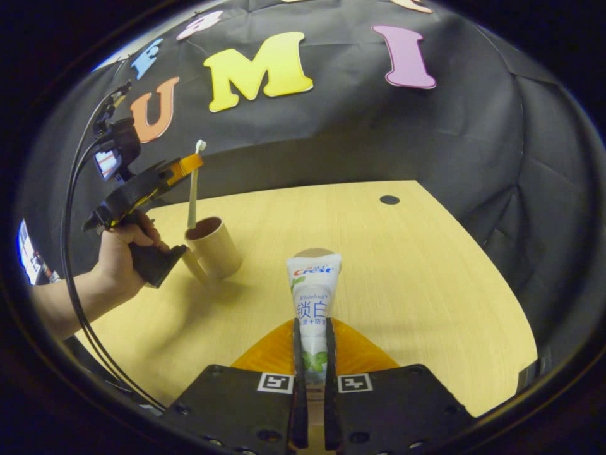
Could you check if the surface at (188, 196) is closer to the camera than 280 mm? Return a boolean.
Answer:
False
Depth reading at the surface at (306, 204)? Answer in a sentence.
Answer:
The camera is separated from the surface at (306, 204) by 509 mm.
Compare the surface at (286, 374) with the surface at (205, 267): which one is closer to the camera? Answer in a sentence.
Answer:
When the surface at (286, 374) and the surface at (205, 267) are compared by distance to the camera, the closer is the surface at (286, 374).
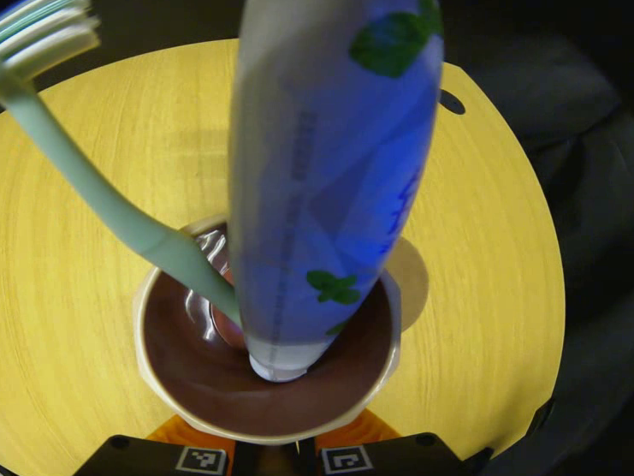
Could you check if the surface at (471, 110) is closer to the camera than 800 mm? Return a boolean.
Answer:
True
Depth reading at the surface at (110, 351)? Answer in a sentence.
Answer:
The camera is separated from the surface at (110, 351) by 177 mm.
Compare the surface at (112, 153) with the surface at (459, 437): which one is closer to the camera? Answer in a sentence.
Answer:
When the surface at (112, 153) and the surface at (459, 437) are compared by distance to the camera, the closer is the surface at (112, 153).
